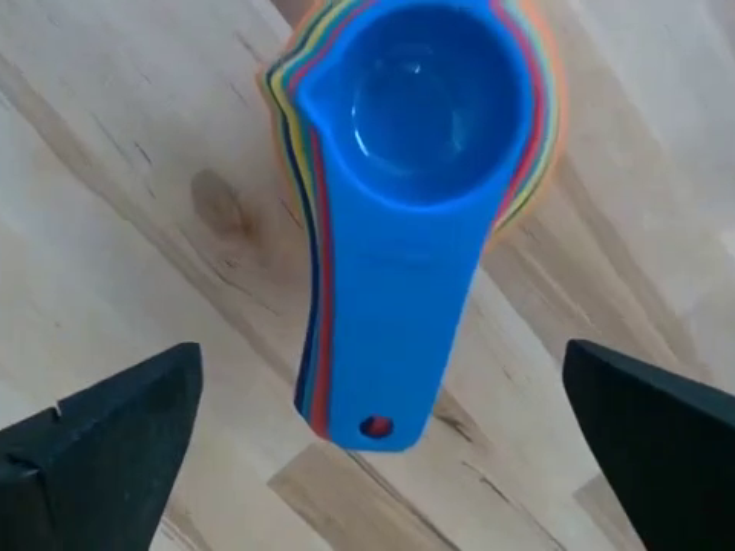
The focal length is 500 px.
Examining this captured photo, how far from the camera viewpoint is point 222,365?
8.13 inches

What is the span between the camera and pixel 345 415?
0.149m

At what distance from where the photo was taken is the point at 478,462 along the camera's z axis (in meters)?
0.229

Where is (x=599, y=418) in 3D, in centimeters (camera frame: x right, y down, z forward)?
(4.4, 2.7, 9.6)

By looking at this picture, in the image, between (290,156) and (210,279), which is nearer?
(290,156)

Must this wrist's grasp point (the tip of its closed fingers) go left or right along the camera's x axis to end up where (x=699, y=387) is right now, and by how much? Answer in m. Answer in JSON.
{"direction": "right", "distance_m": 0.049}

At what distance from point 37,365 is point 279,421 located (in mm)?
103

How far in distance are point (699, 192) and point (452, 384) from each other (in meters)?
0.133

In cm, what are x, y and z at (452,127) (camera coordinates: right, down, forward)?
(2.3, -4.0, 13.5)

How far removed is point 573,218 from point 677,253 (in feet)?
0.167

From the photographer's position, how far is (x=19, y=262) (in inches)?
7.44

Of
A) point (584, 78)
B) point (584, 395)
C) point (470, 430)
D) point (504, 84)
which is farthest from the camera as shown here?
point (470, 430)

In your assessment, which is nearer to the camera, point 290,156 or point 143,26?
point 290,156

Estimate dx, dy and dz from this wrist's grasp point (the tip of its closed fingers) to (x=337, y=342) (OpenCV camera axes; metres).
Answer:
(-0.013, 0.000, 0.030)

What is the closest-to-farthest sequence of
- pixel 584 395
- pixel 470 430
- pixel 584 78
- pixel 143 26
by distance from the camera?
pixel 584 395 → pixel 143 26 → pixel 584 78 → pixel 470 430

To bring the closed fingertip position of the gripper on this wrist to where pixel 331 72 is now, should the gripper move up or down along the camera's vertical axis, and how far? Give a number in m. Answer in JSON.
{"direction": "up", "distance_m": 0.069}

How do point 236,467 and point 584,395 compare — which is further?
point 236,467

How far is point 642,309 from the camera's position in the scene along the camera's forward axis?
0.224 meters

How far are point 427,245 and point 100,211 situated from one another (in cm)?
13.5

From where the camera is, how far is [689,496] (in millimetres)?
76

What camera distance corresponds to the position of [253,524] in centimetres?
22.2

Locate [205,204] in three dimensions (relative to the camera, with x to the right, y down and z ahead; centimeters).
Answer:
(-6.4, -2.8, 19.4)

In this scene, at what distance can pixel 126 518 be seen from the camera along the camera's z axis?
2.92 inches

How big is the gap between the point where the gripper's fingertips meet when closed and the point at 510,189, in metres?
0.058

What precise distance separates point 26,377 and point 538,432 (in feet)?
0.733

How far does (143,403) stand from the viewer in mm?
78

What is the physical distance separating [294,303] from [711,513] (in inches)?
6.14
